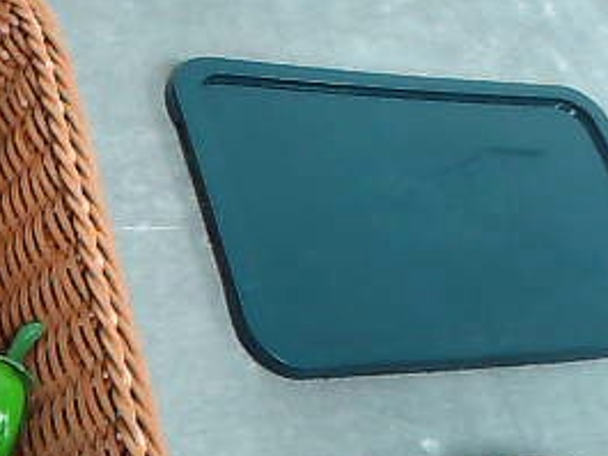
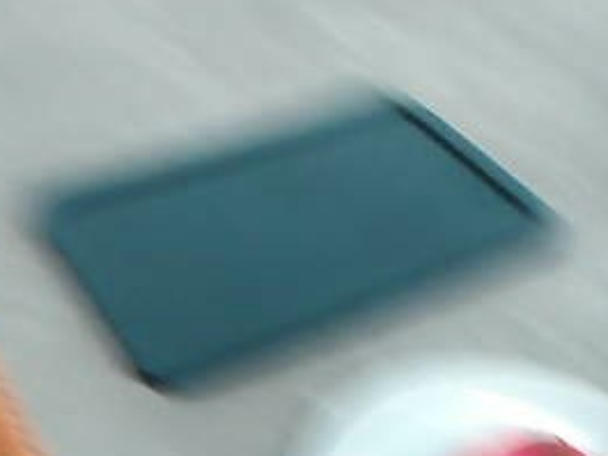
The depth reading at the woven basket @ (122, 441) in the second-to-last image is 298 millimetres.
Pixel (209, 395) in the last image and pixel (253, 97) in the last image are 261 millimetres apart.
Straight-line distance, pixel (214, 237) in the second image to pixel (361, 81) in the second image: 198 millimetres.
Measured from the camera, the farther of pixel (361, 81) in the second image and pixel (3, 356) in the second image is pixel (361, 81) in the second image.
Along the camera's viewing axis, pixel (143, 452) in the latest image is 452 millimetres out.
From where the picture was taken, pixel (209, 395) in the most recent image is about 482 millimetres away.
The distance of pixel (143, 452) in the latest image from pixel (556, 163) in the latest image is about 336 millimetres.
